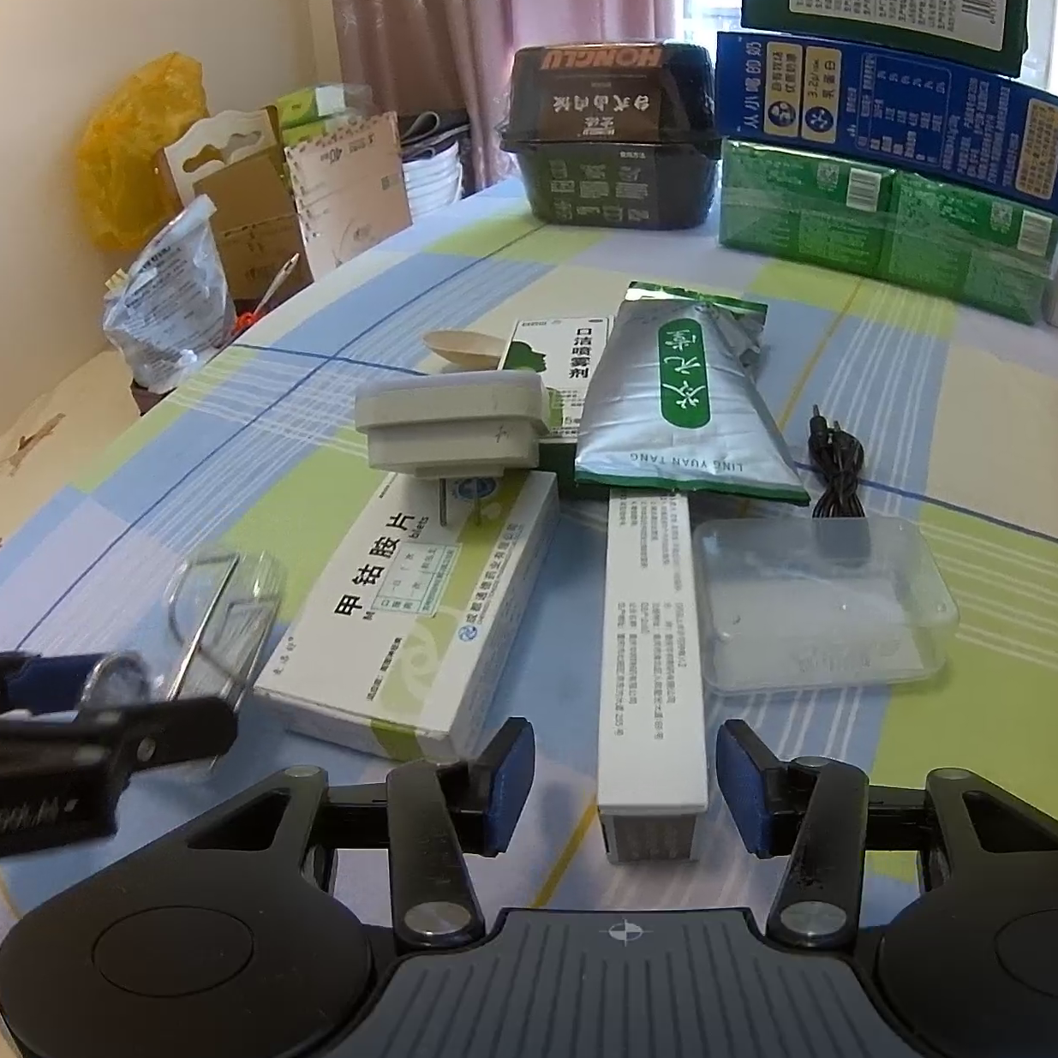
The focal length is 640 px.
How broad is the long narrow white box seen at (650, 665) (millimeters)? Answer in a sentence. A gripper closing on the long narrow white box seen at (650, 665) needs an opening of about 26mm.
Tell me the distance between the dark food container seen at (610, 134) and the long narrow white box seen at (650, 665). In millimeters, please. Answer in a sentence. The distance from the dark food container seen at (610, 134) to the long narrow white box seen at (650, 665) is 457mm.
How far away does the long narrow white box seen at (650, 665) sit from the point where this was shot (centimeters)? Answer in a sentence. Relative to the camera, the long narrow white box seen at (650, 665) sits at a depth of 16.7cm.
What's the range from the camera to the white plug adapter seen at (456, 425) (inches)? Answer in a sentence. From the lens, the white plug adapter seen at (456, 425) is about 7.8in away.
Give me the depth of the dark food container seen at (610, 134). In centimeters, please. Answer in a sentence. Seen from the camera, the dark food container seen at (610, 134) lies at a depth of 42.2cm.
